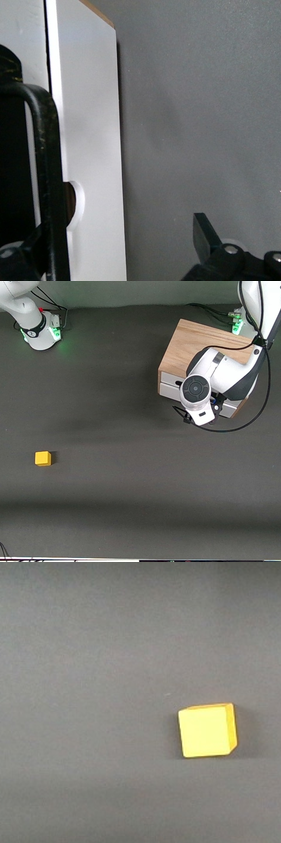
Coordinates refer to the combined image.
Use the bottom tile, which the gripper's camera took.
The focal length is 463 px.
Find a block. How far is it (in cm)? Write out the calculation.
Position in the image: (207, 731)
Edges: (206, 705), (210, 756)
Apparent size = sqrt((210 - 206)^2 + (756 - 705)^2) = 51 px
Real size ≈ 5.3 cm
Distance = focal length * real size / apparent size = 463 * 5.3 / 51 = 48.1 cm
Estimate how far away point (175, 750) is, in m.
0.532
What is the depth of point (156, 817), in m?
0.548
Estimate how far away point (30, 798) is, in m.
0.561
